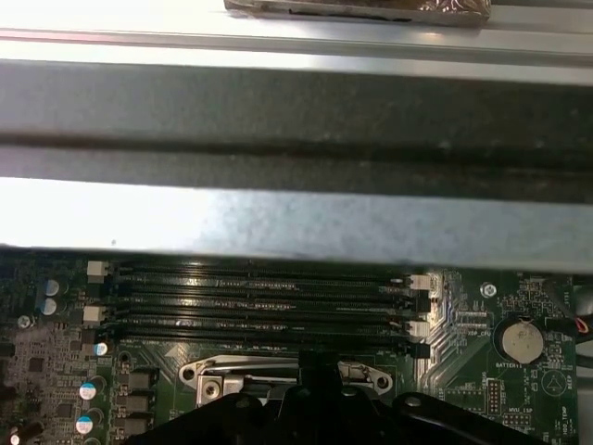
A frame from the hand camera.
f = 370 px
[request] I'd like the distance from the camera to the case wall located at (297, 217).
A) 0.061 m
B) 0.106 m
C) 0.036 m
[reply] C) 0.036 m
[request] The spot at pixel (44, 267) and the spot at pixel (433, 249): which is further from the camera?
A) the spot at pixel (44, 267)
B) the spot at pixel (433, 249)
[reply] A) the spot at pixel (44, 267)
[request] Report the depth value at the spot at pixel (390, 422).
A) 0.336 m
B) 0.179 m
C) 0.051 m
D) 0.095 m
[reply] D) 0.095 m
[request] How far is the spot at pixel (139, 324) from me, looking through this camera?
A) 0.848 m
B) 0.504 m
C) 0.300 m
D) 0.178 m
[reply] D) 0.178 m
